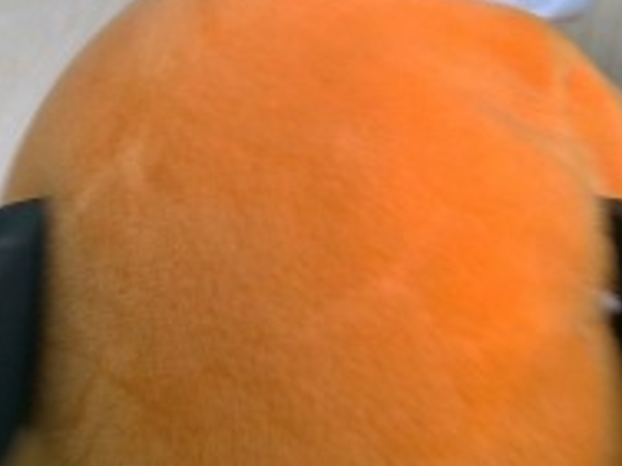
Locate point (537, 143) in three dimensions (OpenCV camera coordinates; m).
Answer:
(0.027, -0.011, 0.088)

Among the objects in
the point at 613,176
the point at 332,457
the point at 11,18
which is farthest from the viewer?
the point at 11,18

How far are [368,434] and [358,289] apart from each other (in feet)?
0.048

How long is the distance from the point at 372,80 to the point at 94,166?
35mm

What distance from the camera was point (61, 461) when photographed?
7.6cm

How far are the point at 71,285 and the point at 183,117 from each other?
0.077ft

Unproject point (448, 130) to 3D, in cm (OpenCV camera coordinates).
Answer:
(1.6, -1.2, 8.3)

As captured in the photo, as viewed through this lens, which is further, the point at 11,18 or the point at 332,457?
the point at 11,18

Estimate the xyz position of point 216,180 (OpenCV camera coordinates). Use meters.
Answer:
(-0.011, -0.006, 0.080)

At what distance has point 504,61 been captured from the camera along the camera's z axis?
9.1cm

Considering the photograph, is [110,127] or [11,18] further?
[11,18]

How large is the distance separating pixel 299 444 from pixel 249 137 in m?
0.034

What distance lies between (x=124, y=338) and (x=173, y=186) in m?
0.018

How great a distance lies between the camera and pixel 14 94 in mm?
199

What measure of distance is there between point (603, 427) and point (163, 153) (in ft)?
0.187

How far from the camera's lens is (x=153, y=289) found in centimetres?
7.7

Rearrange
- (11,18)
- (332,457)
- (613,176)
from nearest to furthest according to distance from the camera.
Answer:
(332,457), (613,176), (11,18)

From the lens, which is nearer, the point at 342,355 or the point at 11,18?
the point at 342,355

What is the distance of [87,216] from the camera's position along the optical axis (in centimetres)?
8.2

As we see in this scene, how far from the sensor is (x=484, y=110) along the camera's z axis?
8.6 cm

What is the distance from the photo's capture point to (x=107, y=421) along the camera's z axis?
75 millimetres

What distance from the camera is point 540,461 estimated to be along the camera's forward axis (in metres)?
0.075

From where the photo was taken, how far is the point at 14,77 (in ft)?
0.665
